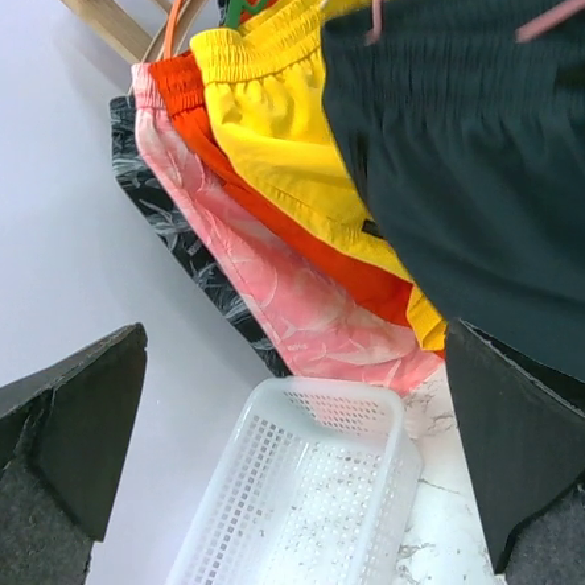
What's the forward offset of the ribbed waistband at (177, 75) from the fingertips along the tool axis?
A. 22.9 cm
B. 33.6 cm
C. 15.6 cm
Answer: B
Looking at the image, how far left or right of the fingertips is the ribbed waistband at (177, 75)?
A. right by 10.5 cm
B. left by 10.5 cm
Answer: B
